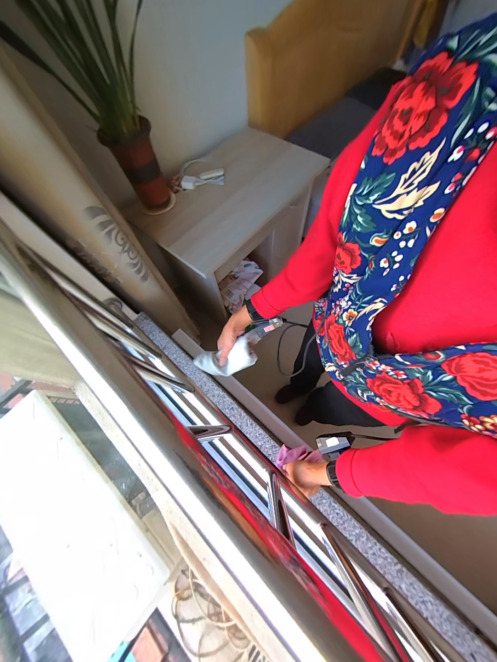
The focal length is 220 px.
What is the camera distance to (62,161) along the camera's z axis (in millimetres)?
468

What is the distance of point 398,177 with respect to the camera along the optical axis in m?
0.172

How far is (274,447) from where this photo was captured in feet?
1.932

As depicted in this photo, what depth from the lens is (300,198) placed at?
1.058m

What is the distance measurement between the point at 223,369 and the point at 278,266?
886mm

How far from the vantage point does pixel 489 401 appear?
0.609 feet

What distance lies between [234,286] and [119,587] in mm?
1180

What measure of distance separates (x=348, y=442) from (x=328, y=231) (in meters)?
0.374

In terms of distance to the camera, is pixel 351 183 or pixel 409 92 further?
pixel 351 183

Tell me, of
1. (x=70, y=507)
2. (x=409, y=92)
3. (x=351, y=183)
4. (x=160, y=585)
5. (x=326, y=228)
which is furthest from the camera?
(x=70, y=507)

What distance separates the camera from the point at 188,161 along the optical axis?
3.432ft

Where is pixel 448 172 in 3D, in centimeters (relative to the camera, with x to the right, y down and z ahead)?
(14.1, -11.2, 15.5)

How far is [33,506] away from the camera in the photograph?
0.722 m

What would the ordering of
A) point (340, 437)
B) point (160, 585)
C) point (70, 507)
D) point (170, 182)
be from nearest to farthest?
point (340, 437) → point (160, 585) → point (70, 507) → point (170, 182)

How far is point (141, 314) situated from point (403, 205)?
2.561ft

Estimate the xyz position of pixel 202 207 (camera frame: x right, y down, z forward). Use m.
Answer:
(-0.193, -0.523, 0.931)

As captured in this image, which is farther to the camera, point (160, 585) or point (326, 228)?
point (160, 585)

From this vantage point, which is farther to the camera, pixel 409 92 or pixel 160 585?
pixel 160 585

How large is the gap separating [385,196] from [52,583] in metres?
1.186

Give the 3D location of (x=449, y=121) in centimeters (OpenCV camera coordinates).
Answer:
(13.5, -14.1, 14.8)

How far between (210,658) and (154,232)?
1857 millimetres

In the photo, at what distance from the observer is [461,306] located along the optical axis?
165 mm

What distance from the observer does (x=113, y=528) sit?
68.3 cm
